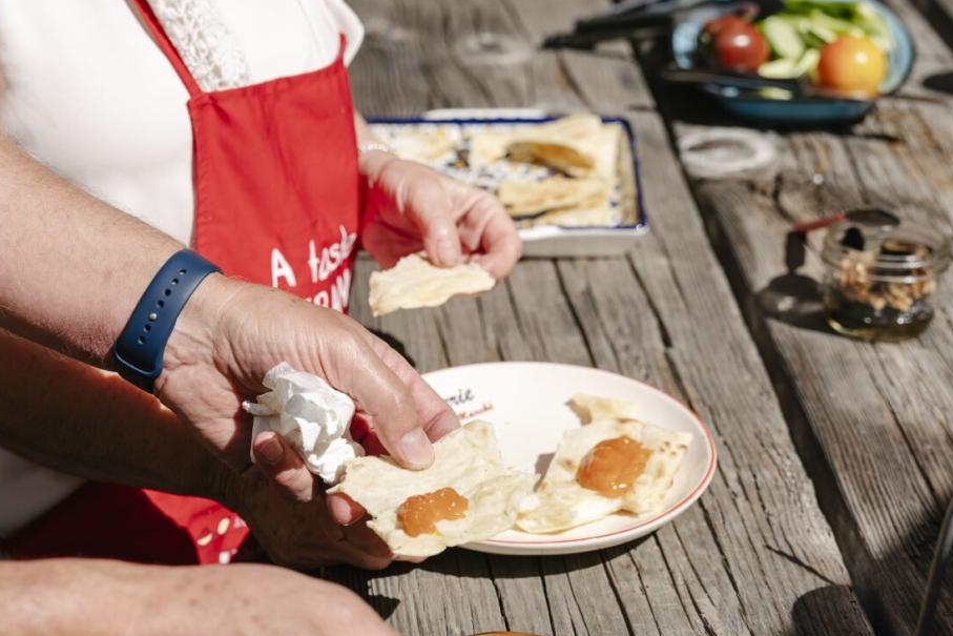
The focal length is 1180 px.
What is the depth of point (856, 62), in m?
2.904
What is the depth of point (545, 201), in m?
2.480
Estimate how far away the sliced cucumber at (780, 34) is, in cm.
310.0
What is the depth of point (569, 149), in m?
2.600
